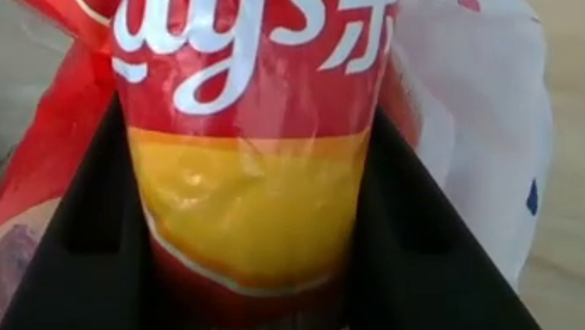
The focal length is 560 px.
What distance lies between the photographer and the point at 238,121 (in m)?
0.068

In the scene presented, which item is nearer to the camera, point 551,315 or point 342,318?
point 342,318

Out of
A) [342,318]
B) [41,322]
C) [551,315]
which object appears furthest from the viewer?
[551,315]

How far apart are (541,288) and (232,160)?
0.500ft

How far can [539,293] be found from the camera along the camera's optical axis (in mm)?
190

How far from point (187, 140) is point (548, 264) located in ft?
0.534

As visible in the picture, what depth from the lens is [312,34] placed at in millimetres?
66

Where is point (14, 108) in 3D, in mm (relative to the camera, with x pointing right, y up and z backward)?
(-119, 24, -221)

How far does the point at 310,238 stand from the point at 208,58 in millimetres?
29

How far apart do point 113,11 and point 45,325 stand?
0.040m

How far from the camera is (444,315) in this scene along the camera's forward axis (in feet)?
0.241

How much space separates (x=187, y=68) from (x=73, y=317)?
0.109 feet

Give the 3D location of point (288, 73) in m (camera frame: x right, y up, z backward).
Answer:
(-0.001, 0.011, -0.067)

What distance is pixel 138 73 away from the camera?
0.220ft

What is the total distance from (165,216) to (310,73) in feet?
0.089

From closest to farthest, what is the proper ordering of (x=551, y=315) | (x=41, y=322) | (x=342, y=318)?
1. (x=41, y=322)
2. (x=342, y=318)
3. (x=551, y=315)

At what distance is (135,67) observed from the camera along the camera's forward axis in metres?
0.067

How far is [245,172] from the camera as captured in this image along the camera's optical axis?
7.1 centimetres

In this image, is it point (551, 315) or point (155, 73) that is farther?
point (551, 315)

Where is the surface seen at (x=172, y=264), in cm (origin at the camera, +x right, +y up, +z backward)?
(-1.7, -1.4, -7.8)

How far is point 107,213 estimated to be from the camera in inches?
3.23

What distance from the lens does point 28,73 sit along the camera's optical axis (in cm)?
23.5
